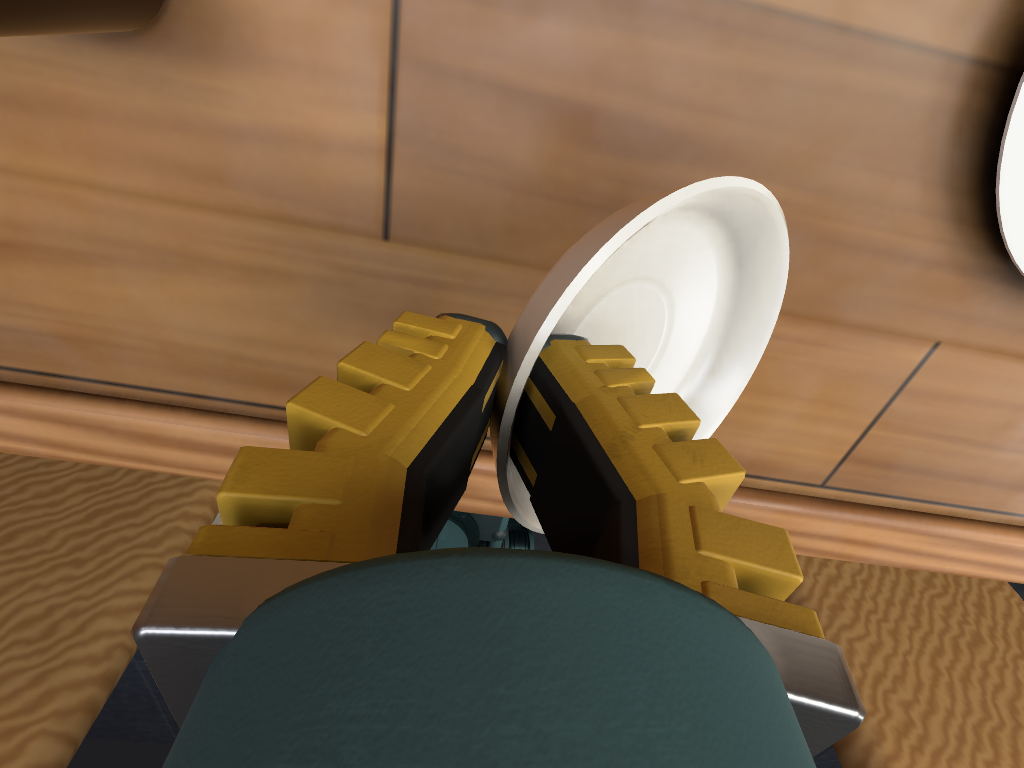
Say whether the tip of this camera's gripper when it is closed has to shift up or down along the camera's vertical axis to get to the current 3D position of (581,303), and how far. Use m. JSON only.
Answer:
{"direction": "up", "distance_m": 0.025}

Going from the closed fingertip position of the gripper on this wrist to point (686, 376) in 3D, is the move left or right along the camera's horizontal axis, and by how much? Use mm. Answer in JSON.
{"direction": "right", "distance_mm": 64}

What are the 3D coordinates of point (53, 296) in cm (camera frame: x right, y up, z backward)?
(-26.5, 5.1, -29.0)

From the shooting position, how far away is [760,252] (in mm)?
146

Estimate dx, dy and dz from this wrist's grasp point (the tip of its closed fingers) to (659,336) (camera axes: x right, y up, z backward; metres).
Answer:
(0.049, 0.020, -0.045)

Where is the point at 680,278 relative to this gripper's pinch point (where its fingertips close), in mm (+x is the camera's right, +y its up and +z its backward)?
(52, 36, -31)

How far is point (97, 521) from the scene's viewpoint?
1.993ft

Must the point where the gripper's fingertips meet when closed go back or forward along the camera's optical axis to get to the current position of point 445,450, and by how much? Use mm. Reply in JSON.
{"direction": "back", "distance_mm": 35}

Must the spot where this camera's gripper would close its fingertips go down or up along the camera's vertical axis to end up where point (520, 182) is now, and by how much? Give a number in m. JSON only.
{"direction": "up", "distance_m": 0.105}

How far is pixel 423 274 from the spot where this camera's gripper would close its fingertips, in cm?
18.2

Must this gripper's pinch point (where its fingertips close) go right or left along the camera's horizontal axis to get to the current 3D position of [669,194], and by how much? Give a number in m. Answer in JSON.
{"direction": "right", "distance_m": 0.034}

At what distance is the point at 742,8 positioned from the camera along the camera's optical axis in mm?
210

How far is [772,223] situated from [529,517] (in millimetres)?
102

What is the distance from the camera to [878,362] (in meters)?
0.31

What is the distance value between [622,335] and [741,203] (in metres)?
0.05

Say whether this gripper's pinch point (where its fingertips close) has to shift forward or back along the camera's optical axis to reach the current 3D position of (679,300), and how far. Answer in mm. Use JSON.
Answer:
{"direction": "forward", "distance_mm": 38}

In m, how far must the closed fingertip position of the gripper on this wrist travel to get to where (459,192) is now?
0.17

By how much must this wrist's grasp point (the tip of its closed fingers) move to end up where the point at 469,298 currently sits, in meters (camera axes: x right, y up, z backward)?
(-0.023, 0.054, -0.171)

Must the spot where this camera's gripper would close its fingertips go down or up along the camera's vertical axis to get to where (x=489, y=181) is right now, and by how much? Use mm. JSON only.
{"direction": "up", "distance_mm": 106}

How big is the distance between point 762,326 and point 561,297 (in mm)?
97
